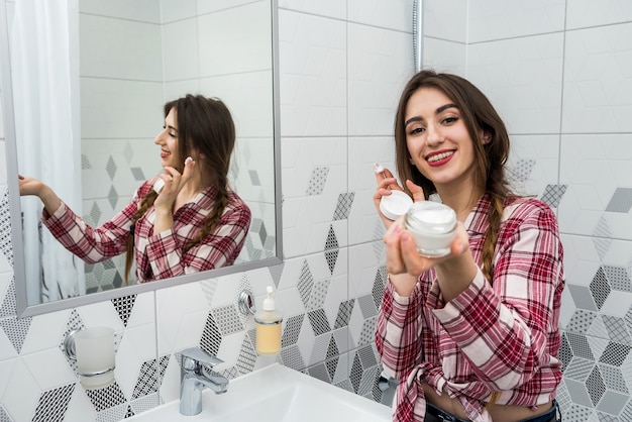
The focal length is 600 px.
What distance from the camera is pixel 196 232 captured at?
143 cm

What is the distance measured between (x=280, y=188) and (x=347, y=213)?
0.29m

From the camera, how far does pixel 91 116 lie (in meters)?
1.19

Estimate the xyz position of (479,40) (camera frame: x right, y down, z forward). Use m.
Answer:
(0.58, -0.60, 2.11)

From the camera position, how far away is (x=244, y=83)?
1.47 meters

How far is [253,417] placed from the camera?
1.38 meters

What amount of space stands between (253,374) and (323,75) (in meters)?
0.82

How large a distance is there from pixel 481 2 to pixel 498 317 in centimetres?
151

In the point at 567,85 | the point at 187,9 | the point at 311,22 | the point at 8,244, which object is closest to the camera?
the point at 8,244

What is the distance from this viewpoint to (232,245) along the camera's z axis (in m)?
1.49

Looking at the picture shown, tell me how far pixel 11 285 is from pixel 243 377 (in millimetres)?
630

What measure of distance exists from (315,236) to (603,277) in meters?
0.92

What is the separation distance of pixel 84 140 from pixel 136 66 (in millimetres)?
193

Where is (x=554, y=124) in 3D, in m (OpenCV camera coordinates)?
(0.78, -0.28, 1.93)

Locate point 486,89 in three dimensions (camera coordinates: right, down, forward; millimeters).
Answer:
(604, -432, 2115)

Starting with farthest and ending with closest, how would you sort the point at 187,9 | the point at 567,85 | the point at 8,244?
the point at 567,85 → the point at 187,9 → the point at 8,244

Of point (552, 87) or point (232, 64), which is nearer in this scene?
point (232, 64)

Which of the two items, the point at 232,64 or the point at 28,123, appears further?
the point at 232,64

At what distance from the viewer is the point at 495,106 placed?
2092 millimetres

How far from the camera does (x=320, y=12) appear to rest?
1619mm

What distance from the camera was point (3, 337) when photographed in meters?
1.09

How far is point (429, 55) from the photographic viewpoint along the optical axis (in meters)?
1.99

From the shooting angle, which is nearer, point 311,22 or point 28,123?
point 28,123
